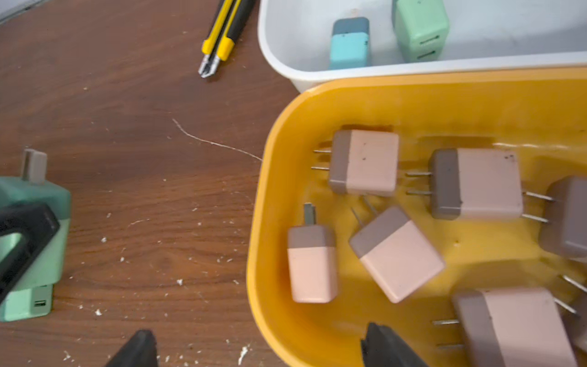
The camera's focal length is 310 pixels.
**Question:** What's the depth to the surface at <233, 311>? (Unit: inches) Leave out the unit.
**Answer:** 10.2

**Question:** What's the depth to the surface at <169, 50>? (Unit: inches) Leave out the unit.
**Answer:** 14.2

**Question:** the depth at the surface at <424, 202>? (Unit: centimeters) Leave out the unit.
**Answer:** 23.9

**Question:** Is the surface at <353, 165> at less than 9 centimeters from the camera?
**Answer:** No.

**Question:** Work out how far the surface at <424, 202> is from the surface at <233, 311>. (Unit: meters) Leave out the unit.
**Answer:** 0.170

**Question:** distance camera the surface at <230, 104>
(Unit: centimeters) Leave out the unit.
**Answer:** 31.4

